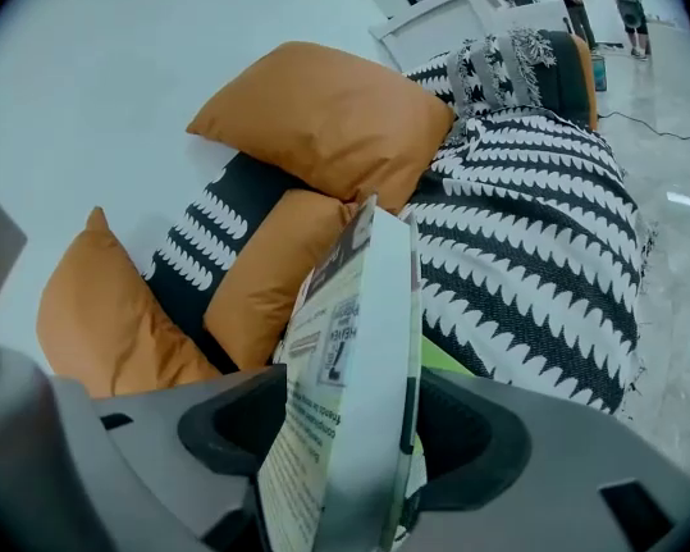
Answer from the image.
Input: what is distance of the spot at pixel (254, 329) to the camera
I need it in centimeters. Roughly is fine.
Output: 29cm
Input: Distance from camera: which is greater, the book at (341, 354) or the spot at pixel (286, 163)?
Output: The spot at pixel (286, 163)
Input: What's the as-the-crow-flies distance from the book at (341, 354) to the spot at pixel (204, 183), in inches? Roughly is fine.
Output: 21in
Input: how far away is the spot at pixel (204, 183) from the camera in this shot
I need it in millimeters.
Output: 383mm
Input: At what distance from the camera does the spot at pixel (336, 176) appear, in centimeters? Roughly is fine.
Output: 31cm
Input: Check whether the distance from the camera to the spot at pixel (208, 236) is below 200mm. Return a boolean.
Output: False
